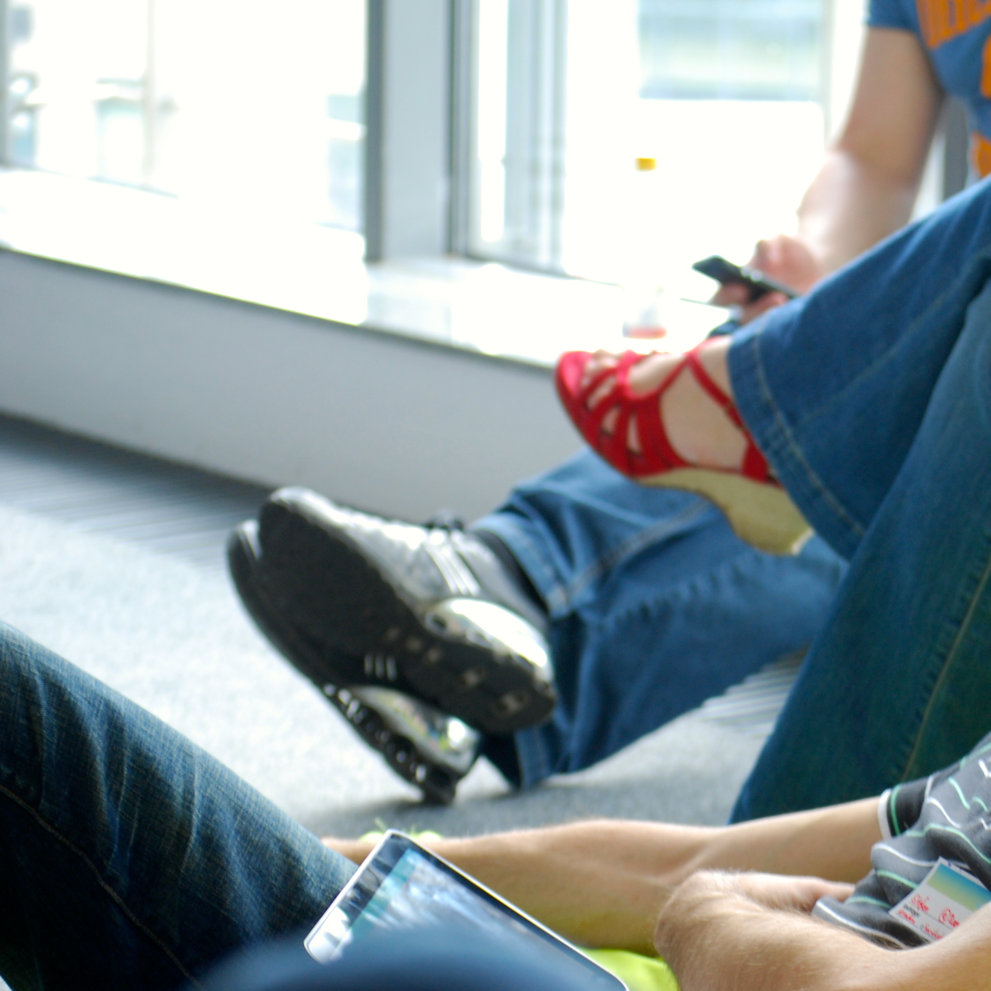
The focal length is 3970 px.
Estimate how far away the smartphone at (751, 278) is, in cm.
365.0
